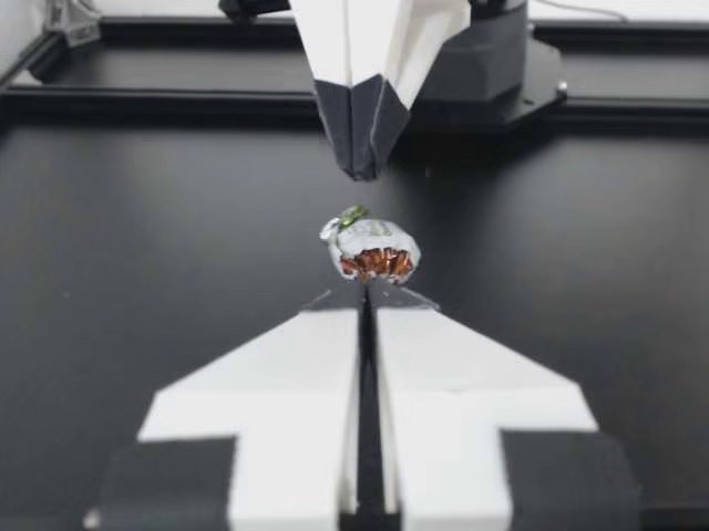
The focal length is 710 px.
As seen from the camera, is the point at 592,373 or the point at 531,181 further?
the point at 531,181

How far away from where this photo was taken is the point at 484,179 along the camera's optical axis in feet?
1.81

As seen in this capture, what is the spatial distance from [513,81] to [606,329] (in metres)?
0.27

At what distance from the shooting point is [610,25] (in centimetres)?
73.4

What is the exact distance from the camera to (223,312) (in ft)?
1.48

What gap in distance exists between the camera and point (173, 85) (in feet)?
2.27

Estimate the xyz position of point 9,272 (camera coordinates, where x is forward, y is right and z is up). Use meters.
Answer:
(0.486, -0.253, -0.008)

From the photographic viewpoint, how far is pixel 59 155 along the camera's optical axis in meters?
0.60

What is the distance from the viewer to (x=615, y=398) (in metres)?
0.39

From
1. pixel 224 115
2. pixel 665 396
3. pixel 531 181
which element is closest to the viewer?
pixel 665 396

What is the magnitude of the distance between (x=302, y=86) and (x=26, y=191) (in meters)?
0.27

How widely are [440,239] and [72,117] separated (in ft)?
1.23

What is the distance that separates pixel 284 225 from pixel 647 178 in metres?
0.28

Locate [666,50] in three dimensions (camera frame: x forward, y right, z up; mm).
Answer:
(713, 293, 214)

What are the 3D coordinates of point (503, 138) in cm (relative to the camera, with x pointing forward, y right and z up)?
(59.5, 10.7, 10.4)

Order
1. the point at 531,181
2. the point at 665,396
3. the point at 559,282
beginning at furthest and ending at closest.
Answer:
the point at 531,181 > the point at 559,282 > the point at 665,396

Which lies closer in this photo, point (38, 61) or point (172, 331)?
point (172, 331)

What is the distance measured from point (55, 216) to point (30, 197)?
4.0 cm

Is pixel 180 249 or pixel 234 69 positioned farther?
pixel 234 69

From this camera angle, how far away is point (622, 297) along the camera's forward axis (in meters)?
0.45

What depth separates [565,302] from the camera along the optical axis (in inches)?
17.59

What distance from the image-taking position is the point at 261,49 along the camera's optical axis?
0.75 meters

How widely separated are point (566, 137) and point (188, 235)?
31.8 centimetres
